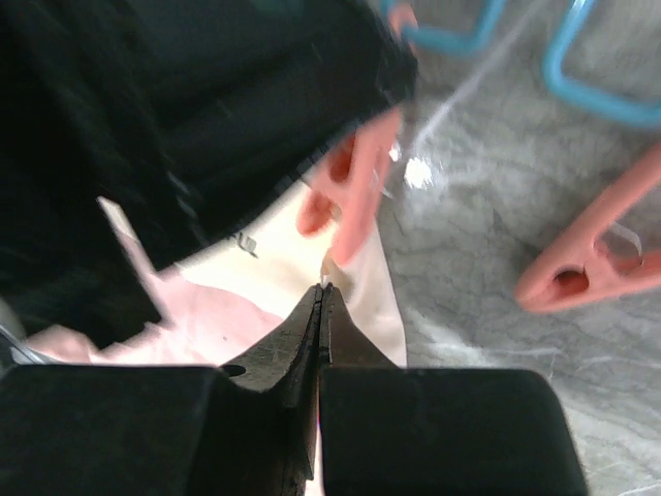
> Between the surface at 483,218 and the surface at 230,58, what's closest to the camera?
surface at 230,58
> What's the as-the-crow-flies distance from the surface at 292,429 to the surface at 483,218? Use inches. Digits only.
4
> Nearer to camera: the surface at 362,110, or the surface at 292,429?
surface at 292,429
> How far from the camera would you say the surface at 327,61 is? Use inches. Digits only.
3
